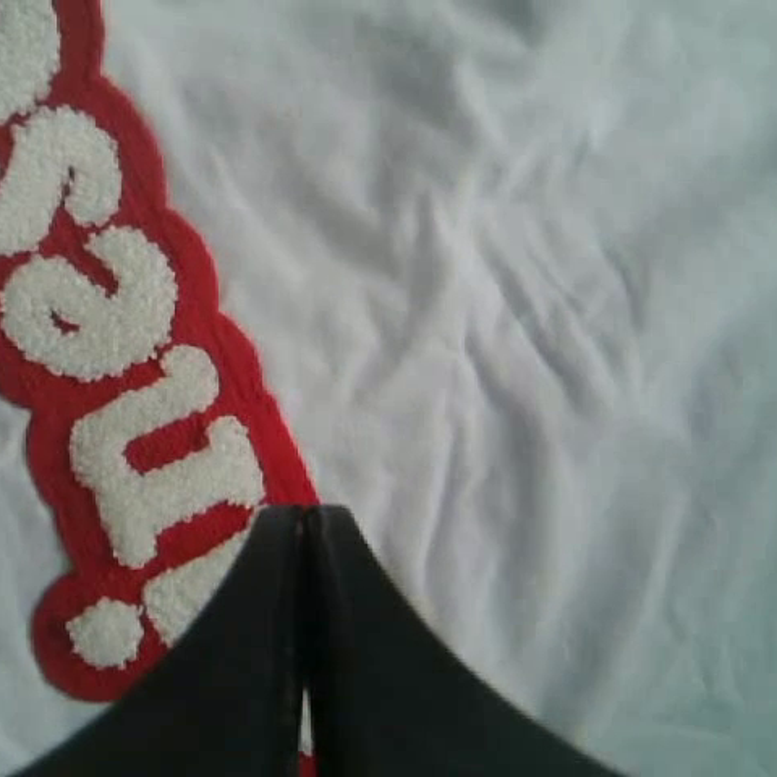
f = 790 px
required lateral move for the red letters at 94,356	Left.
